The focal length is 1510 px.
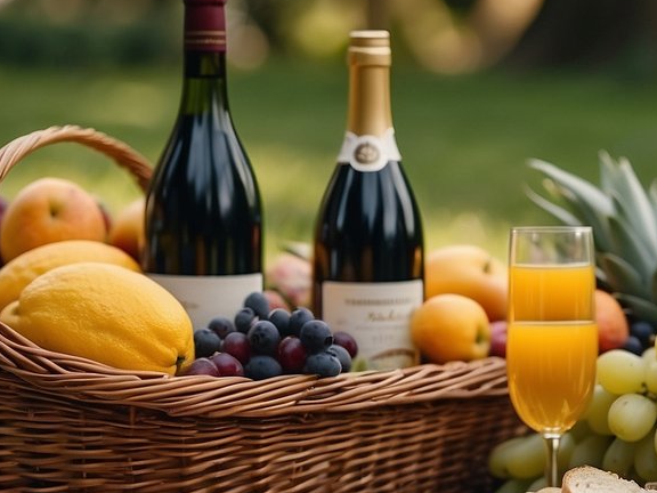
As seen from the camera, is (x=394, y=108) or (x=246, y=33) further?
(x=246, y=33)

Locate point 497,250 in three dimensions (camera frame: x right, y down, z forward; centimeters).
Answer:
(61, 1, 548)

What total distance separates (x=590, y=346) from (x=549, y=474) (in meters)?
0.29

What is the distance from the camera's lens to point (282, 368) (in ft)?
8.47

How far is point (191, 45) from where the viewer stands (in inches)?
116

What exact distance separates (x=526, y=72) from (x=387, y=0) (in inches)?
286

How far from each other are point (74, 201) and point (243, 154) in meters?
0.34

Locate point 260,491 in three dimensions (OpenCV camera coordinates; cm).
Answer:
(-12, 41, 256)

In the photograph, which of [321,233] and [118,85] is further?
[118,85]

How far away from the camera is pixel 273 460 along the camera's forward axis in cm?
254

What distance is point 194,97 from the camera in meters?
3.01

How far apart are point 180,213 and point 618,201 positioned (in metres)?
0.91

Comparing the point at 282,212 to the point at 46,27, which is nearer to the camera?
the point at 282,212

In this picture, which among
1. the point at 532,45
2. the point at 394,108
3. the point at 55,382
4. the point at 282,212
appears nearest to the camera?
the point at 55,382

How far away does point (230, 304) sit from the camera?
9.23 ft

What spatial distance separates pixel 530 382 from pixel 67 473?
78 cm

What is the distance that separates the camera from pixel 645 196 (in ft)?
10.3

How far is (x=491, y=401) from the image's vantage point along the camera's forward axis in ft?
9.37

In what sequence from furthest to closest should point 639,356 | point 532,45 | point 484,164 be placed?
1. point 532,45
2. point 484,164
3. point 639,356

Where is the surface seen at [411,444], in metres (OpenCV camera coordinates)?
(0.15, 0.36, 2.72)

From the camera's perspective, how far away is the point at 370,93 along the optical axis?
2.92 m

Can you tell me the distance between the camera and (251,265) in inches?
117

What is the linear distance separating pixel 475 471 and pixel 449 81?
33.9 feet
